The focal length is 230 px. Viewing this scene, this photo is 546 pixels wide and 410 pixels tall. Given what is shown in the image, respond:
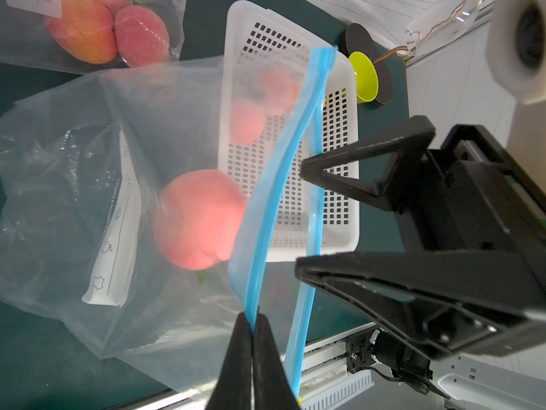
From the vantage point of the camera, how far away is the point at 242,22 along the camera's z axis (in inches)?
12.19

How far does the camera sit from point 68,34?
0.24 m

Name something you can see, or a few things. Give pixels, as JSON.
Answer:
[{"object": "bag", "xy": [73, 176]}]

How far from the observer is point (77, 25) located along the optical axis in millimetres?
239

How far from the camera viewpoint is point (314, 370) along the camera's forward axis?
1.573 ft

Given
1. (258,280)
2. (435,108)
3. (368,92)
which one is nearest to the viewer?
(258,280)

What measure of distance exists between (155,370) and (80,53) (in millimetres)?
401

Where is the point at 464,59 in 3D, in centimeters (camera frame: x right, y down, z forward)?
(55.7, -40.0, 70.5)

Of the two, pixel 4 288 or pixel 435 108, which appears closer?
pixel 4 288

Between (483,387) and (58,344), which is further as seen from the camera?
(483,387)

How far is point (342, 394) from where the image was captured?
0.51 m

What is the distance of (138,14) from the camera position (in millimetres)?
256

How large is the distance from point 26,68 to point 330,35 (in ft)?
1.98

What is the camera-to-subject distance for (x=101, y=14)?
25.0cm

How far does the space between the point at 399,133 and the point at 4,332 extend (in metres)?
0.42

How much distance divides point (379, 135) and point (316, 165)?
1.58 inches

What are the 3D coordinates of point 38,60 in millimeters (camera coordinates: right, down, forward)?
(-292, -169, 257)

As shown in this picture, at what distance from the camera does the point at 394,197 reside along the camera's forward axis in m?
0.16
